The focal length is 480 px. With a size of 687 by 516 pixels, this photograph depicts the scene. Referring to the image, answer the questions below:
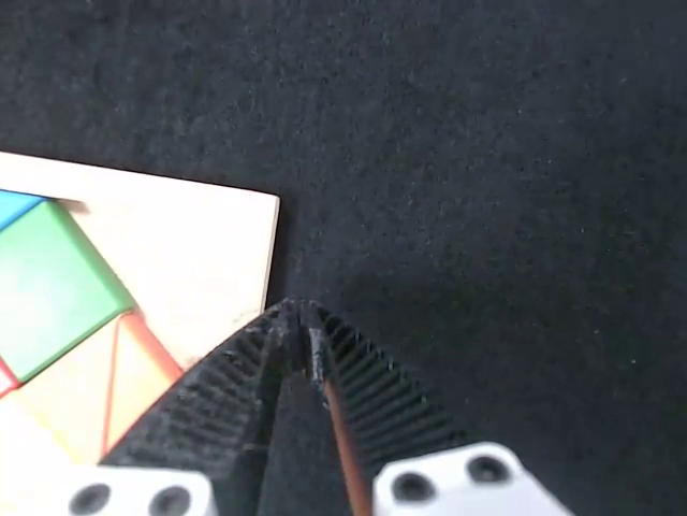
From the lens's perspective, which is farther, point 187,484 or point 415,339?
point 415,339

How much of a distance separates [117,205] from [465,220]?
0.325 ft

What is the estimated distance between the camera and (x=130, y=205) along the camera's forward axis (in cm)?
13.6

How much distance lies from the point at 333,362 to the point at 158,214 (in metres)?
0.068

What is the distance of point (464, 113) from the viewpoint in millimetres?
141

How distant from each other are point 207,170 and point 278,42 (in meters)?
0.041

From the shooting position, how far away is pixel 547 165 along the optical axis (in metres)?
0.144

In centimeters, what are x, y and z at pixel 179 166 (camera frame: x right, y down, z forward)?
(-5.0, -2.6, 13.8)

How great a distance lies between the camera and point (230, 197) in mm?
136

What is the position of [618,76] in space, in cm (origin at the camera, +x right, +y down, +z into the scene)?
(7.8, -5.4, 14.4)

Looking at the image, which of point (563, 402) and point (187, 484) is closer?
point (187, 484)

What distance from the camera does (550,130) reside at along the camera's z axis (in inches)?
5.64

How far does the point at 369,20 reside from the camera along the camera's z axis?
13.9 cm

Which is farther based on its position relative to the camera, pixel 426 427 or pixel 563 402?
pixel 563 402

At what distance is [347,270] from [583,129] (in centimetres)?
8.1

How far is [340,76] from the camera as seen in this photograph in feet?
0.457

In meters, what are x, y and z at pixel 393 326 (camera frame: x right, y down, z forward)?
(0.012, 0.020, 0.143)

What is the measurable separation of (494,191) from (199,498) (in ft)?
0.363

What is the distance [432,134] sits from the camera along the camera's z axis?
0.463 feet

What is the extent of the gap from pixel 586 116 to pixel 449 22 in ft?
0.161

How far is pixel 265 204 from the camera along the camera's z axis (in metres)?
0.136
